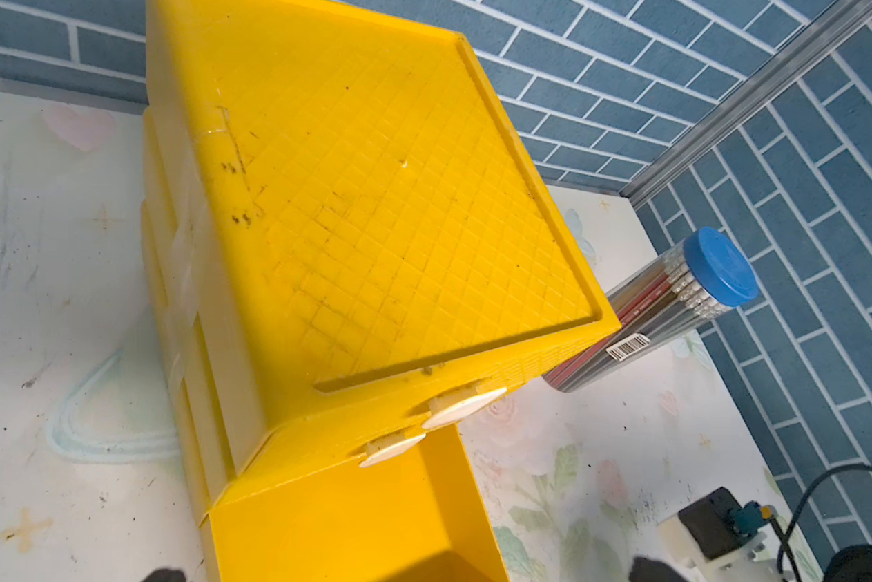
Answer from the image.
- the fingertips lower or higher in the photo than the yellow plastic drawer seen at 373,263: lower
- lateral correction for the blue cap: right by 25.2 centimetres
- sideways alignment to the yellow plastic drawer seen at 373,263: left by 1.3 centimetres
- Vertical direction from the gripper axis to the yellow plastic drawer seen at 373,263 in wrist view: up
